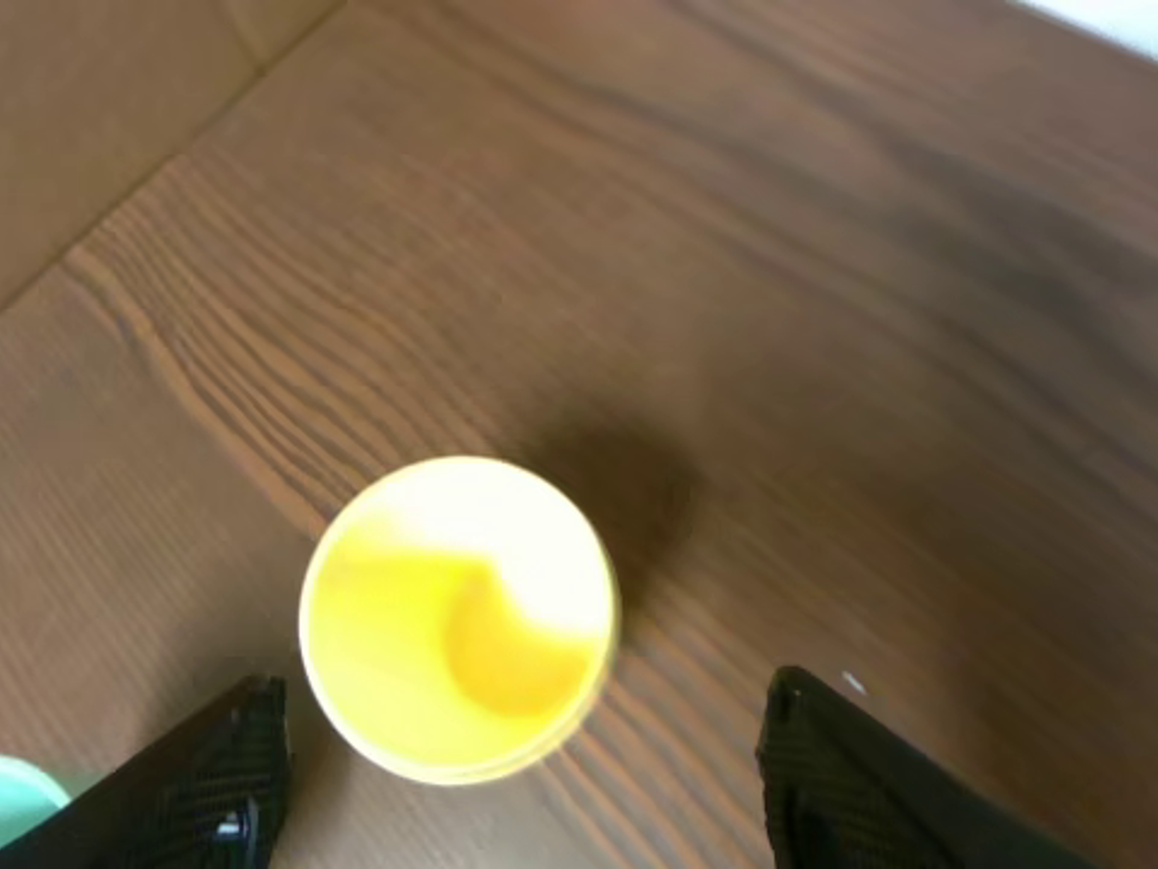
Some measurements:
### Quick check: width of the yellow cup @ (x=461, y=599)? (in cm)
7.6

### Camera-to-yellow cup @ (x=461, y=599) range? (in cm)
26.6

